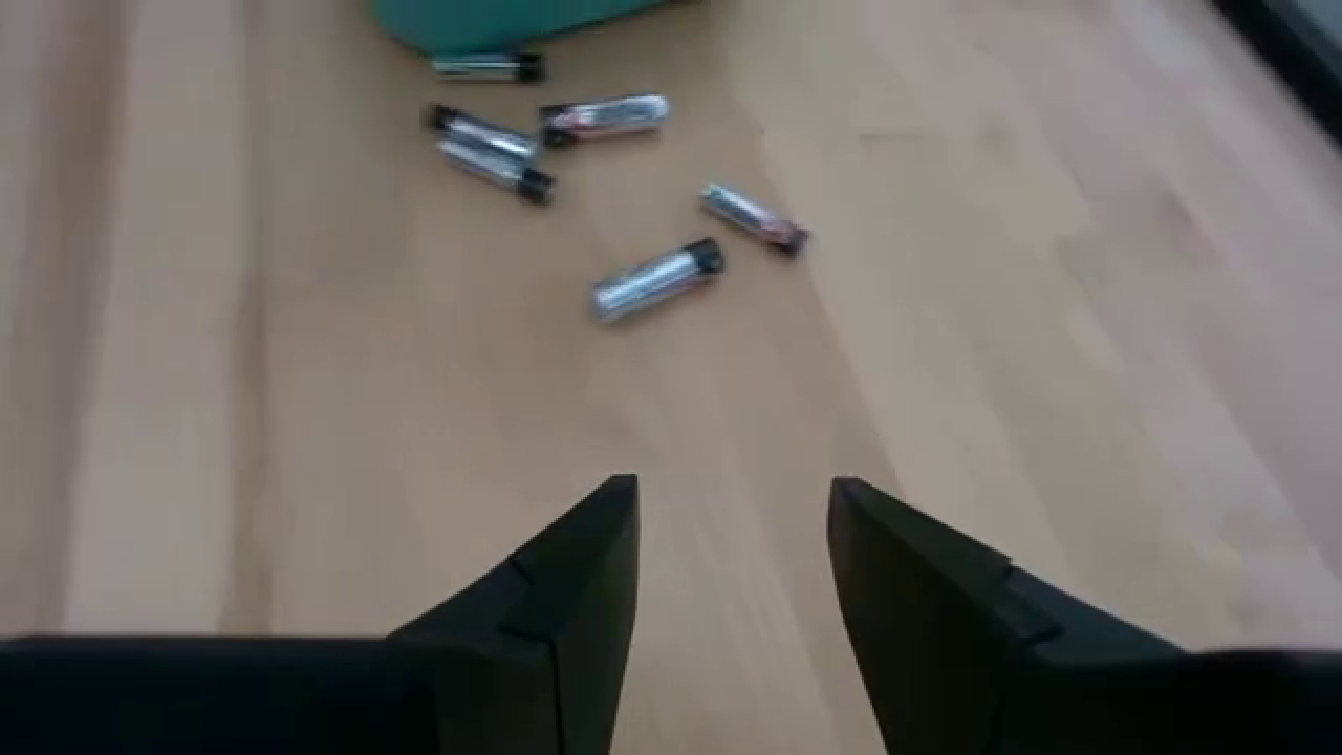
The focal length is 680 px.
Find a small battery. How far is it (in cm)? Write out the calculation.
Location: (728, 202)
Edges: (702, 191), (803, 246)
Size in pixels = √((803 - 702)² + (246 - 191)²) = 115 px
Actual size ≈ 4.4 cm
Depth = focal length · actual size / size in pixels = 680 · 4.4 / 115 = 26.0 cm
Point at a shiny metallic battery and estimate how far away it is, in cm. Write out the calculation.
Location: (458, 126)
Edges: (425, 115), (538, 152)
Size in pixels = √((538 - 425)² + (152 - 115)²) = 119 px
Actual size ≈ 4.6 cm
Depth = focal length · actual size / size in pixels = 680 · 4.6 / 119 = 26.3 cm
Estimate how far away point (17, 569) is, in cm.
17.7
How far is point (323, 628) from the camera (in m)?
0.180
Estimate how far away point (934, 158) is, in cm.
29.6
